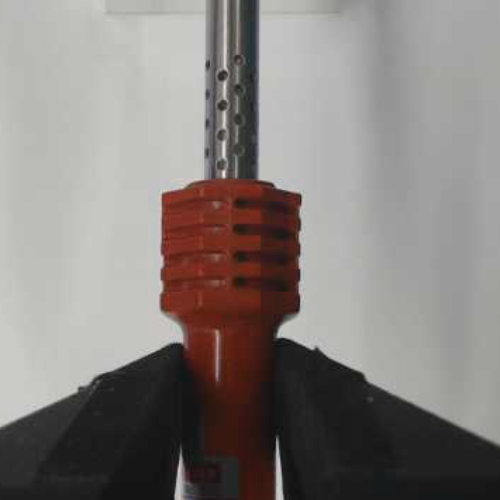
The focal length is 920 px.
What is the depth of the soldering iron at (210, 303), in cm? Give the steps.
Physical span: about 2.3 cm
Edges: (161, 303), (298, 305)
Span in the image = sqrt((298 - 161)^2 + (305 - 303)^2) = 137 px
Depth = focal length * physical span / span in the image = 920 * 2.3 / 137 = 15.4 cm
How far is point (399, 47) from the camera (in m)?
0.239
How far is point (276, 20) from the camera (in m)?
0.233
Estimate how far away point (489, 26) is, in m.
0.240
